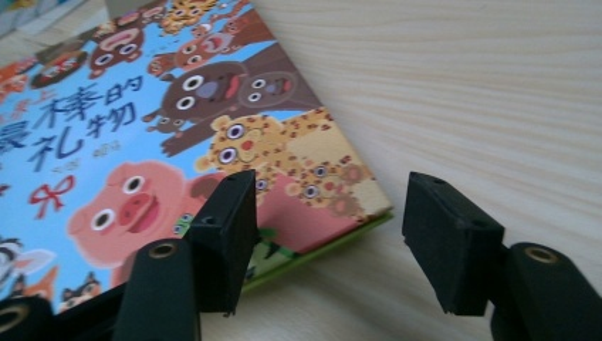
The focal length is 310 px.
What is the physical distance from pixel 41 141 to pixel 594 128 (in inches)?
10.75

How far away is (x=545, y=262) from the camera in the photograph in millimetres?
60

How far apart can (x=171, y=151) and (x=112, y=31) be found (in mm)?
160

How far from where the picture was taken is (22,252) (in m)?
0.129

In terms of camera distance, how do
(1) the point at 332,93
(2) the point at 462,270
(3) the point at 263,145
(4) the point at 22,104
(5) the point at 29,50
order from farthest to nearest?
(5) the point at 29,50 → (4) the point at 22,104 → (1) the point at 332,93 → (3) the point at 263,145 → (2) the point at 462,270

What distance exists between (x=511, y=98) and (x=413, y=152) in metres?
0.055

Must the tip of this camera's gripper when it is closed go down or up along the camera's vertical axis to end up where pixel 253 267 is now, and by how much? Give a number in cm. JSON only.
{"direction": "down", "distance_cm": 2.5}

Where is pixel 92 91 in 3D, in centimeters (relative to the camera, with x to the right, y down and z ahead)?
(-13.0, -4.9, 19.2)

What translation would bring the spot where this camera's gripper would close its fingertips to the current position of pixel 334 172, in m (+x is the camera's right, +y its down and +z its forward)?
(0.004, -0.006, 0.002)

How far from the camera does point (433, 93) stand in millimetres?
163

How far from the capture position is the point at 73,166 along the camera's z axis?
6.04 inches

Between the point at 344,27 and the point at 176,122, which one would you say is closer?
the point at 176,122

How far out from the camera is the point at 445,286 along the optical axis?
7.3 cm

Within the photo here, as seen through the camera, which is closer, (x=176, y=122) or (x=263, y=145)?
(x=263, y=145)

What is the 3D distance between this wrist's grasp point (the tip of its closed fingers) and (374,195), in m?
0.018

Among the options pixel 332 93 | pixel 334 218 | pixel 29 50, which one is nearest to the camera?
pixel 334 218

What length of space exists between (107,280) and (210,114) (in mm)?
83

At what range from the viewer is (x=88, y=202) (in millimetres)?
136

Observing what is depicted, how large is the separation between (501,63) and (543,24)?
0.120ft

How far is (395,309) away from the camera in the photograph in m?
0.112

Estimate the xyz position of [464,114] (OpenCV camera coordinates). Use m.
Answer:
(0.080, -0.027, 0.150)

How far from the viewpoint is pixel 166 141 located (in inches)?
5.80

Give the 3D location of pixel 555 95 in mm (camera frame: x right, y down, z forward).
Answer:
(119, -35, 142)

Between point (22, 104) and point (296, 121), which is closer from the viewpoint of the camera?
point (296, 121)

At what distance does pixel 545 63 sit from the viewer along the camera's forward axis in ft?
0.505

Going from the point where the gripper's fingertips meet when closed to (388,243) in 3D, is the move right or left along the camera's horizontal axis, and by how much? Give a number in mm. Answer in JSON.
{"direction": "right", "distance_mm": 27}

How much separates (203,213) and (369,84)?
140 mm
